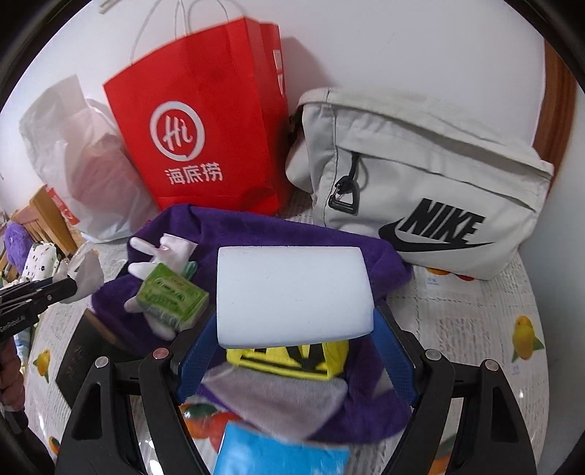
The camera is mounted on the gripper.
1. Planning a pinch grasp: is the white sponge block narrower than the 2.6 centimeters finger gap?
No
2. Between the white sponge block and the grey cloth near (289,408), what's closest to the camera?
The white sponge block
3. What is the direct line distance between the white sponge block near (279,296) and the grey cloth near (289,408) in cm?
10.5 centimeters
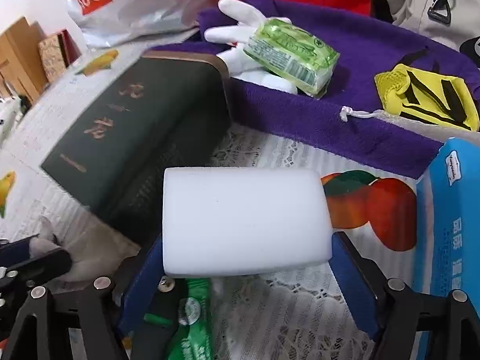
4. Planning a pinch grasp: is the white rectangular foam sponge block narrower than the 3 centimeters finger gap?
No
5. Between the green packet near (282,48) and the white rectangular foam sponge block, what's closest to the camera?
The white rectangular foam sponge block
6. What is the direct line distance between the green packet near (282,48) and the white rectangular foam sponge block near (227,221) in cm?
15.0 centimeters
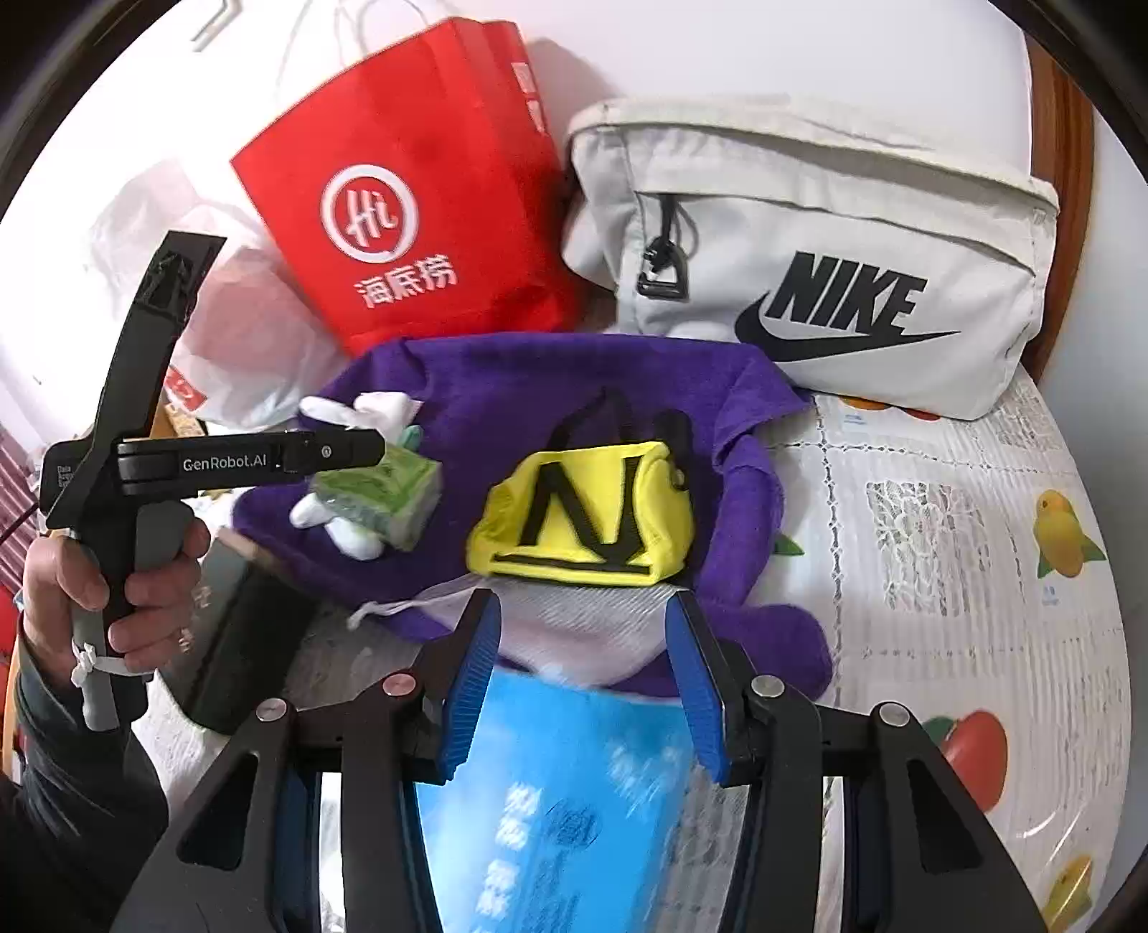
7. Between the red paper bag near (408,189) and the white plastic bag near (252,351), what's closest to the camera?
The red paper bag
8. What is the direct line distance between the red paper bag near (408,189) and the white plastic bag near (252,351) in cm?
22.1 centimeters
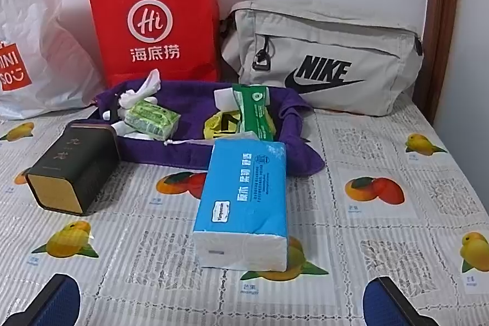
9. Between the purple cloth near (192,100) and the grey Nike bag near (342,60), what's closest to the camera?
The grey Nike bag
10. What is the direct line distance between the blue tissue pack near (241,230) and the red paper bag near (154,8) in cm?
45.1 centimeters
